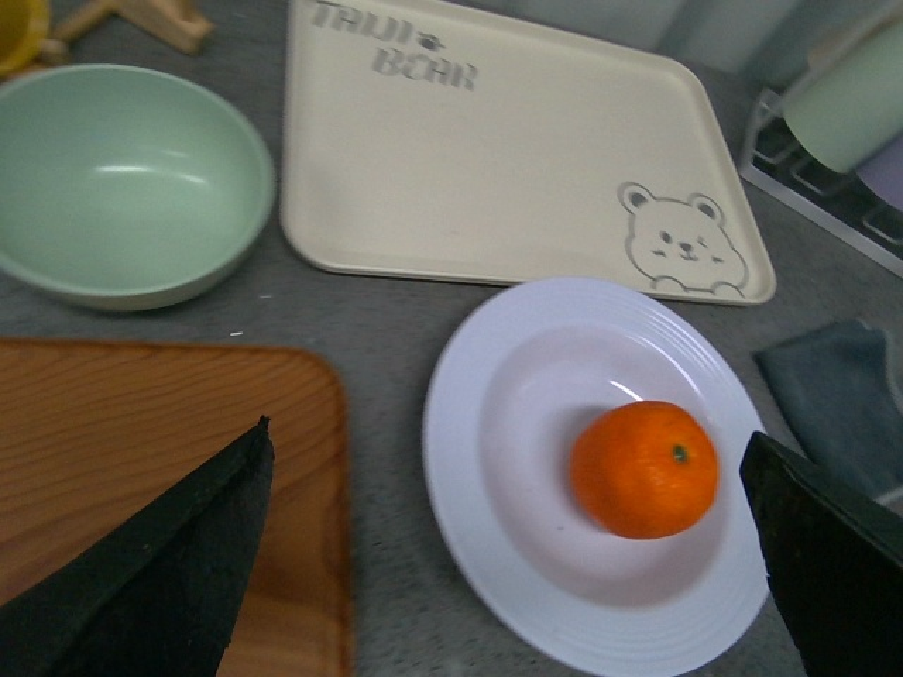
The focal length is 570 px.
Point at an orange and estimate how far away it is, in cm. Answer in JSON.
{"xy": [644, 461], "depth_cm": 26.5}
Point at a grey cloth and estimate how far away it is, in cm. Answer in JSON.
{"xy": [833, 377], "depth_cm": 41.9}
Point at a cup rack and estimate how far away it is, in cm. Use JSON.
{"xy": [838, 203], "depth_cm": 52.0}
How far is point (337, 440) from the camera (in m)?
0.285
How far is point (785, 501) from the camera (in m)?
0.087
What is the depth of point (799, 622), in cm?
8.5
